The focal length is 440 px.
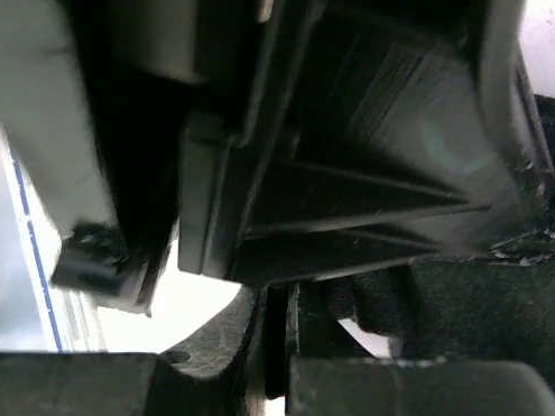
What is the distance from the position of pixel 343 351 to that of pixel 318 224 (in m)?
0.023

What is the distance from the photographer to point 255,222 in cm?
7.3

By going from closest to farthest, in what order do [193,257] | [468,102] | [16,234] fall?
1. [468,102]
2. [193,257]
3. [16,234]

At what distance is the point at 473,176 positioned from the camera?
73mm

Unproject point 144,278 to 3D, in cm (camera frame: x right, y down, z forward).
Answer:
(-2.2, 1.2, 7.4)

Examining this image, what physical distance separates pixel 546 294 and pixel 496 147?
0.231 ft

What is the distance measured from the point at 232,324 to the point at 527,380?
0.068 m

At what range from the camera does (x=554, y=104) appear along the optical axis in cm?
10.9

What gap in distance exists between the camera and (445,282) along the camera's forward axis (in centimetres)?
13.2

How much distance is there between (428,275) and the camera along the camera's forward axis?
0.442 feet

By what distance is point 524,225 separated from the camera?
8.7 cm

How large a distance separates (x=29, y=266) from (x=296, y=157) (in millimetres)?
404

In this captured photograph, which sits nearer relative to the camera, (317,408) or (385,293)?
(317,408)

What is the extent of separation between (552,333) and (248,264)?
0.286ft

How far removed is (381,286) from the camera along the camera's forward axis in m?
0.144

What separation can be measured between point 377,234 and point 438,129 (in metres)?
0.035

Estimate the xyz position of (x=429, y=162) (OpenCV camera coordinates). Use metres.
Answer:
(0.025, -0.007, 0.070)

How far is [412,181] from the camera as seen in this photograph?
0.245ft

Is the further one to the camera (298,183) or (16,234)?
(16,234)

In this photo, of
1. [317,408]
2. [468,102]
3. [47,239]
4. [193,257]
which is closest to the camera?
[317,408]

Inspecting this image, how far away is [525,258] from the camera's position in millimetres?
104

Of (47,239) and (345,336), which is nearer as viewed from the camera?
(345,336)

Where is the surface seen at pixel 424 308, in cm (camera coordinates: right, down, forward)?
(4.6, 3.2, 13.6)
